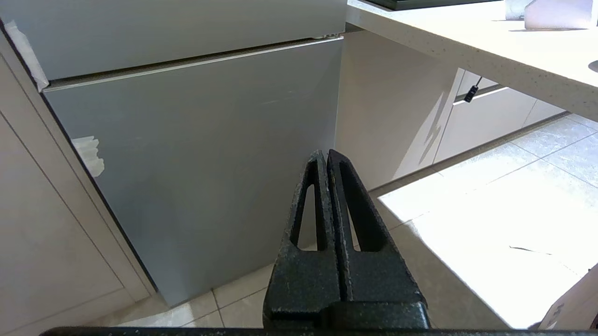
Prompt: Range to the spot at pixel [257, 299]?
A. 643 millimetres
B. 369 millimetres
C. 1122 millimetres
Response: C. 1122 millimetres

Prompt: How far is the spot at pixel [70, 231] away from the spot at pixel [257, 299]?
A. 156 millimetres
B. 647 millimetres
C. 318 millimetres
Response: B. 647 millimetres

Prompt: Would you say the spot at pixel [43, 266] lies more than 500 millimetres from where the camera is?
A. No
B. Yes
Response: B. Yes

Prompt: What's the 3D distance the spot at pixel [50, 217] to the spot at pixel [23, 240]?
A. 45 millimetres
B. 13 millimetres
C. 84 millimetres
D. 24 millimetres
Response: C. 84 millimetres

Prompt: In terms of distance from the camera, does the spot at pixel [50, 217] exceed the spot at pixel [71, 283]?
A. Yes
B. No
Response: B. No

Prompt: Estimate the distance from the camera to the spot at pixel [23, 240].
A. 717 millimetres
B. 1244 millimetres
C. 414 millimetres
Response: A. 717 millimetres

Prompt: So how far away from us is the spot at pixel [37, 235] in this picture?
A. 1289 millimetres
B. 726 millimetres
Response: B. 726 millimetres

